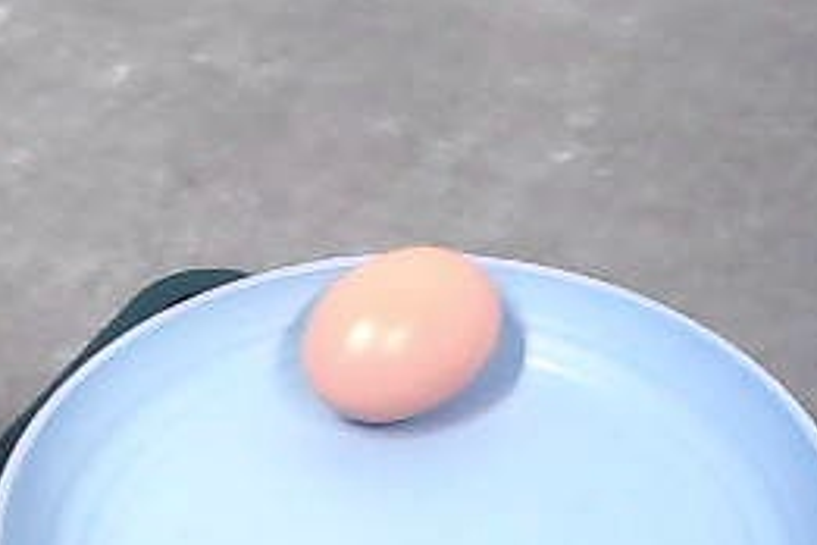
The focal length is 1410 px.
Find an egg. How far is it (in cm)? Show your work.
Pixel: (402, 336)
Edge pixels: (309, 380), (491, 289)
Span in pixels = √((491 − 309)² + (380 − 289)²) = 203 px
Actual span ≈ 5.4 cm
Distance from the camera = focal length × actual span ÷ span in pixels = 1410 × 5.4 ÷ 203 = 37.5 cm
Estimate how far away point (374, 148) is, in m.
0.503
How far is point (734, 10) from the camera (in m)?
0.557
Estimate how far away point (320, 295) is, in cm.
39.6
